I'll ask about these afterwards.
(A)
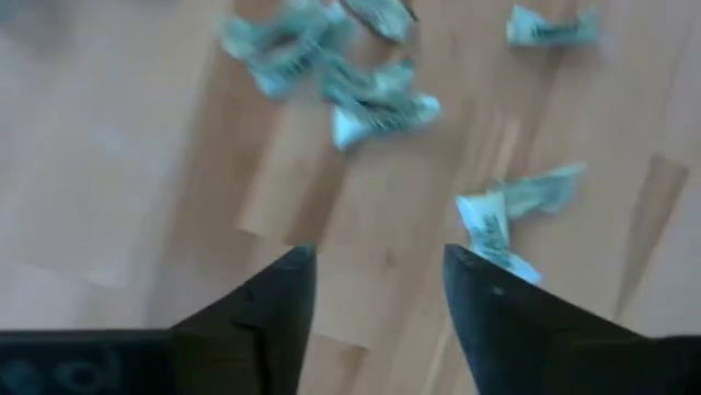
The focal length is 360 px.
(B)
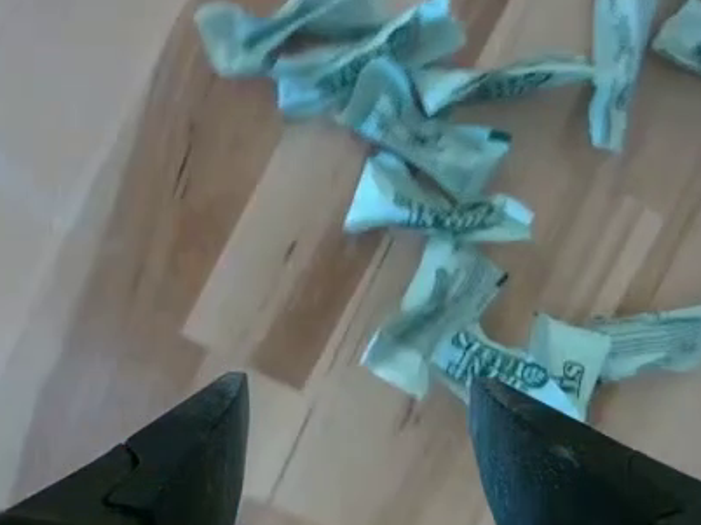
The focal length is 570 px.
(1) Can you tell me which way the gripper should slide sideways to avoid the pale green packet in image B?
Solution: left
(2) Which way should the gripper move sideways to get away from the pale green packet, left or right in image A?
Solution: left
